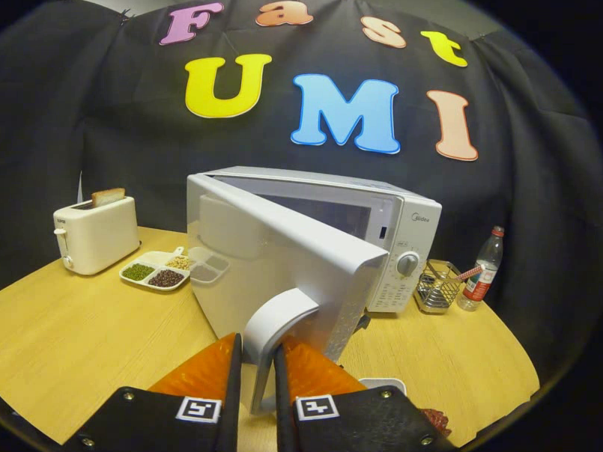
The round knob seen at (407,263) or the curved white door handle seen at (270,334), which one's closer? Closer: the curved white door handle
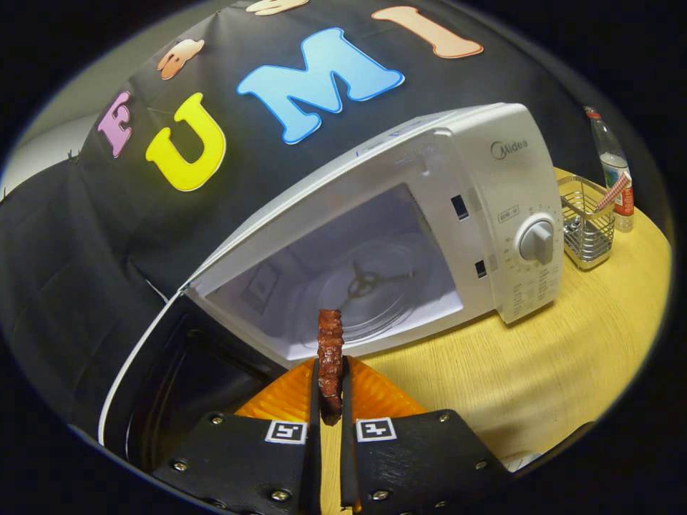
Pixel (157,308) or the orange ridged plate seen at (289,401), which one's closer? Closer: the orange ridged plate seen at (289,401)
